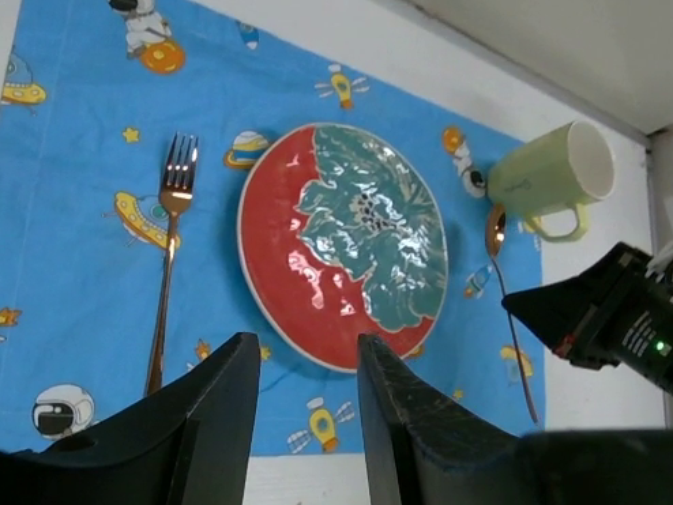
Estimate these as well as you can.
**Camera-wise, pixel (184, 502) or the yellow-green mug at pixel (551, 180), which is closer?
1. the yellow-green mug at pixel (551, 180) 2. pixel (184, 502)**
2

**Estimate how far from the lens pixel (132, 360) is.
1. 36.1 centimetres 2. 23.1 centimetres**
1

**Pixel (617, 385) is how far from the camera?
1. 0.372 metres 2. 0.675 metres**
2

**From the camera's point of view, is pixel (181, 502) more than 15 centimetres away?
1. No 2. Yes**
1

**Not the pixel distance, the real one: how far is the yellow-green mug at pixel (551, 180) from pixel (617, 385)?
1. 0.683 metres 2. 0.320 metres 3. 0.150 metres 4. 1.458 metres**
2

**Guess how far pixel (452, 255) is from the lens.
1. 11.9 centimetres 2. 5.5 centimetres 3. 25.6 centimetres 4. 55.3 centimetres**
4

